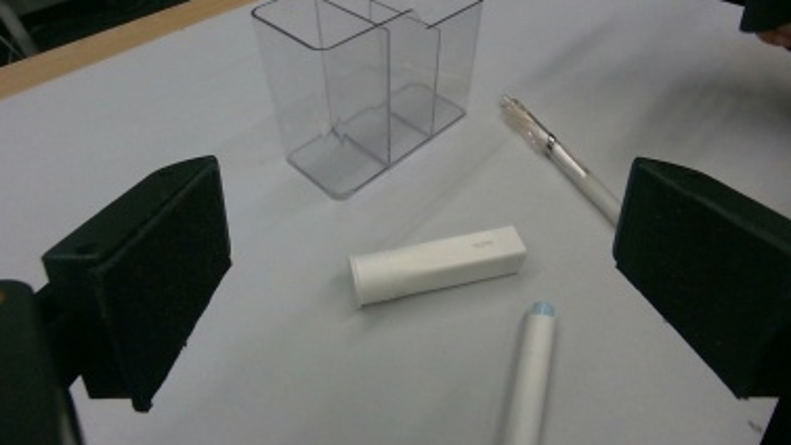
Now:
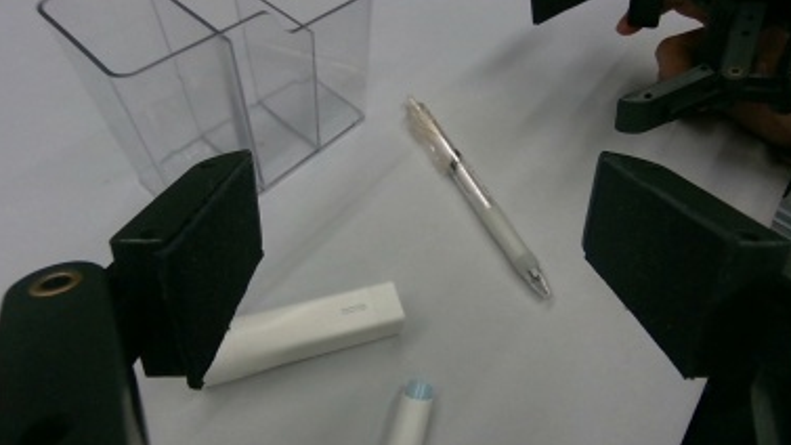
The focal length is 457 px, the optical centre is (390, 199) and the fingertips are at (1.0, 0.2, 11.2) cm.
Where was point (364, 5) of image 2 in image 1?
[476, 12]
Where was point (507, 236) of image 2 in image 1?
[605, 199]
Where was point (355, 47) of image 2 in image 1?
[464, 52]
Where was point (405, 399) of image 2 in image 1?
[533, 316]
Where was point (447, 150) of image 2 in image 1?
[543, 134]
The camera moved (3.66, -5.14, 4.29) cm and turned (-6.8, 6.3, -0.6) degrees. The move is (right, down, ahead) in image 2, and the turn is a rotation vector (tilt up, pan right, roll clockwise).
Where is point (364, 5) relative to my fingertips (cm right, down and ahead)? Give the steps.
Same point in image 1: (476, 12)
Lens distortion: small
Corrected for the turn = (476, 12) rotated by (6.8, -6.3, 0.6) degrees = (431, -51)
Parallax in x = 431 - 364 = 67 px
Pixels from centre = 431 - 390 = 41 px
Depth = (focal length × move right - pixels from centre × move ahead) / parallax = (457 × 3.66 - 41 × 4.29) / 67 = (1672.62 - 175.89) / 67 = 1496.73 / 67 = 22.3 cm
Right of the camera = (x - centre x) × depth / focal length = (364 - 390) × 22.3 / 457 = -1.3 cm
Down from the camera = (y - centre y) × depth / focal length = (5 - 199) × 22.3 / 457 = -9.5 cm
Offset = (right, down, depth) - fingertips = (-1.3, -9.5, 22.3) - (1.0, 0.2, 11.2) = (-2.3, -9.7, 11.1) cm
Between the fingers? no
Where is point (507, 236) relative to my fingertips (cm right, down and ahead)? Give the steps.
Same point in image 1: (605, 199)
Lens distortion: small
Corrected for the turn = (605, 199) rotated by (6.8, -6.3, 0.6) degrees = (548, 148)
Parallax in y = 148 - 236 = -88 px
Pixels from centre = 148 - 199 = -51 px
Depth = (focal length × move down - pixels from centre × move ahead) / parallax = (457 × (-5.14) - (-51) × 4.29) / (-88) = (-2348.98 - (-218.79)) / (-88) = -2130.19 / (-88) = 24.2 cm
Right of the camera = (x - centre x) × depth / focal length = (507 - 390) × 24.2 / 457 = 6.2 cm
Down from the camera = (y - centre y) × depth / focal length = (236 - 199) × 24.2 / 457 = 2.0 cm
Offset = (right, down, depth) - fingertips = (6.2, 2.0, 24.2) - (1.0, 0.2, 11.2) = (5.2, 1.8, 13.0) cm
Between the fingers? no
